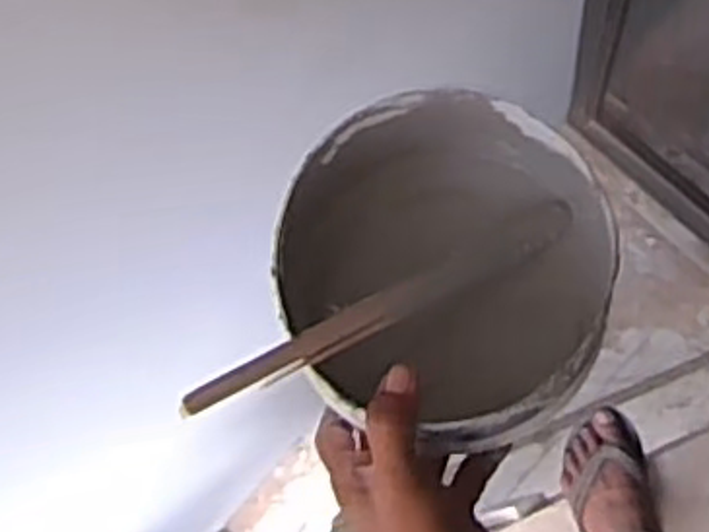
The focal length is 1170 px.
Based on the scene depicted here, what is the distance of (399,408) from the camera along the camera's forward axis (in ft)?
1.81

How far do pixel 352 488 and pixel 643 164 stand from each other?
191.5cm

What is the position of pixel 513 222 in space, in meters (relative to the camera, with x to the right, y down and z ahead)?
(0.088, -0.024, 0.638)

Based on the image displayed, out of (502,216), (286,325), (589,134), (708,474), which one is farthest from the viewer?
(589,134)

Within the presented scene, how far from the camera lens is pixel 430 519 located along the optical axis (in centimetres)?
56.6

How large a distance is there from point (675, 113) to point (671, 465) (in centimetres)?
118.0

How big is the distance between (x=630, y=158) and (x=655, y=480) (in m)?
1.07

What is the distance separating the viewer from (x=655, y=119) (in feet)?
7.99

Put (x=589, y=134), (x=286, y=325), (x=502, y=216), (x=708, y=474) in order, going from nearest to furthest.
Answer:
(x=286, y=325) → (x=502, y=216) → (x=708, y=474) → (x=589, y=134)

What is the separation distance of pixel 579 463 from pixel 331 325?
3.064ft

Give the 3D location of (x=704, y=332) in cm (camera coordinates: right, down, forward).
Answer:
(72.5, 14.0, 239.4)

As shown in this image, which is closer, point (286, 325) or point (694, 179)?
point (286, 325)

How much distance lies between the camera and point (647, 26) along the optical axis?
238.3 cm

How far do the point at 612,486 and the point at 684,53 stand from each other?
128.1 centimetres

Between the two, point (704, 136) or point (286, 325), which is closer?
point (286, 325)

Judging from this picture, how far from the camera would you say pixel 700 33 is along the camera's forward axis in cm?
238.3

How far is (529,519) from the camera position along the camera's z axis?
1.46 meters

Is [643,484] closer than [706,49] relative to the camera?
Yes

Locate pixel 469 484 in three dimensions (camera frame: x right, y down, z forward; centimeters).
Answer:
(6.1, 11.6, 62.5)

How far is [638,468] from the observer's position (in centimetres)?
143.8

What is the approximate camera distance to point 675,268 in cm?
239.8

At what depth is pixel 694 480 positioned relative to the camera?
1430 mm

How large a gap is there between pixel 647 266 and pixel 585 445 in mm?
1030
